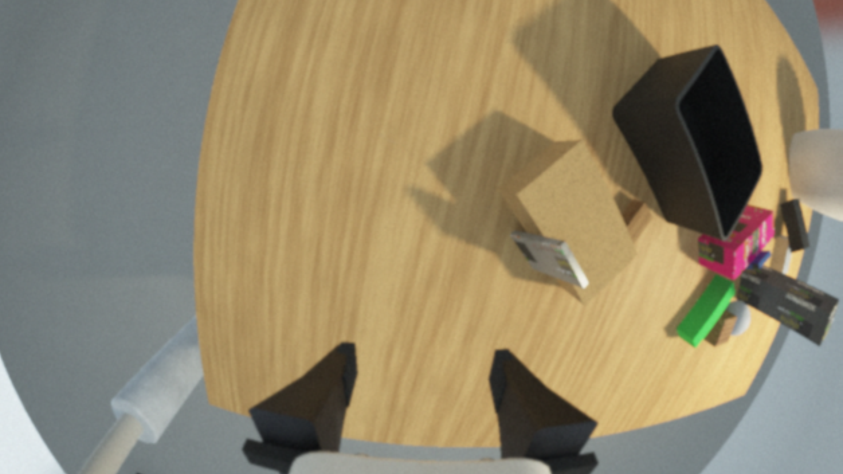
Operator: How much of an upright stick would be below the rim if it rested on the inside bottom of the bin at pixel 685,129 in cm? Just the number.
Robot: 8
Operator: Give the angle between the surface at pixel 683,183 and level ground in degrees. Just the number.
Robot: 90
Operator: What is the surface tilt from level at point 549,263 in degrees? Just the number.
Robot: 80
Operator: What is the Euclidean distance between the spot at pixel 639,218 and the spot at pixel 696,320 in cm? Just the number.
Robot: 21
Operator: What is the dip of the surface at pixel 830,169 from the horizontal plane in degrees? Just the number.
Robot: 87
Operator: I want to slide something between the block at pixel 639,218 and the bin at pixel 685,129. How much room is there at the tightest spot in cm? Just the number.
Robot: 3
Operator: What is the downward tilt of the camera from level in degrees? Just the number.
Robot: 75
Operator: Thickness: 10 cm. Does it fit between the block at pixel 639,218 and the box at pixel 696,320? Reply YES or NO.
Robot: YES.
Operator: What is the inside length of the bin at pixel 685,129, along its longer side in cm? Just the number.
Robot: 15
